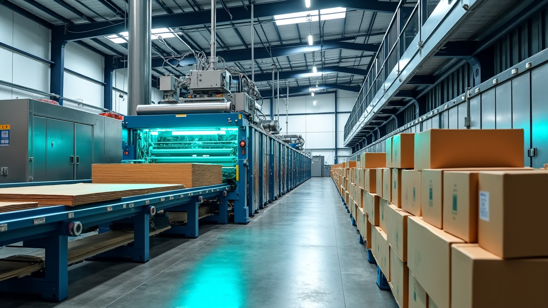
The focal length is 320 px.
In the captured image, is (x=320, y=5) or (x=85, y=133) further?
(x=320, y=5)

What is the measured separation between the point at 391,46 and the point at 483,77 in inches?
130

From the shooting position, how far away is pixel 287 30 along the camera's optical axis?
1634cm

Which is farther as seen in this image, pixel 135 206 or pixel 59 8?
pixel 59 8

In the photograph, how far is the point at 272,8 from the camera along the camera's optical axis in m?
12.8

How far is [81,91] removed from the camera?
602 inches

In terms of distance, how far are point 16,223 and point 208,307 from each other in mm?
1592

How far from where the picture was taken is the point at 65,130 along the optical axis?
6.57 m

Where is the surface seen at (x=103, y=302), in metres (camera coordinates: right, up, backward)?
(-1.52, -1.33, -2.87)

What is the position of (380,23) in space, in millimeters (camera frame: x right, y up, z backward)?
(5487, 6731, -16688)

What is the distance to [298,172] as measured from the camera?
21.4m

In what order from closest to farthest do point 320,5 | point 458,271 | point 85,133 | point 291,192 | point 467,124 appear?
point 458,271 → point 467,124 → point 85,133 → point 320,5 → point 291,192

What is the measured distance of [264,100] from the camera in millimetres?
33562

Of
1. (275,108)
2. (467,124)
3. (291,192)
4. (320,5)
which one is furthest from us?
(275,108)

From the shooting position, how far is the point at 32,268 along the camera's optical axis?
298 centimetres

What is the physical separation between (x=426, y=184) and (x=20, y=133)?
21.7ft

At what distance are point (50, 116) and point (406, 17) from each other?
12954mm

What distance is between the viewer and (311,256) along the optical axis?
4.42 metres

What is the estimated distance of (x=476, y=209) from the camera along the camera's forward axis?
58.5 inches

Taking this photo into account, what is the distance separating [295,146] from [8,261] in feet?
70.2

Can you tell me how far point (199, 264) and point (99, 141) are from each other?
5.12 meters

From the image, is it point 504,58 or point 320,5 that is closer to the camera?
point 504,58

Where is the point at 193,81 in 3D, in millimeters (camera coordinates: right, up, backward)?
(-1782, 1627, -7195)
